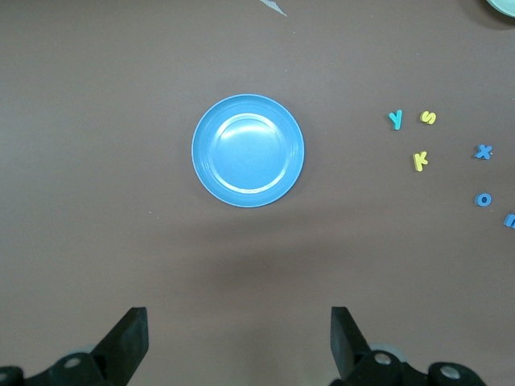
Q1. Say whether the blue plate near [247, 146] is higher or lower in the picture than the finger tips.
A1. higher

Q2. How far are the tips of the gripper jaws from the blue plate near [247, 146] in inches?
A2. 16.7 inches

